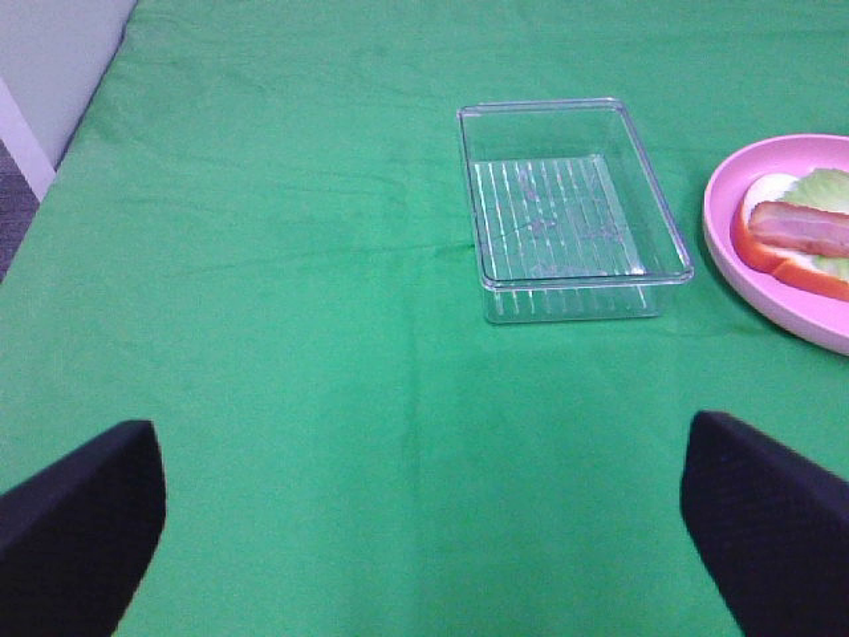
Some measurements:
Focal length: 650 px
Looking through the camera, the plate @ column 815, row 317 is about 43.9 centimeters away.
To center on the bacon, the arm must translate right.
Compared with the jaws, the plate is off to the right.
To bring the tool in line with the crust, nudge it right.
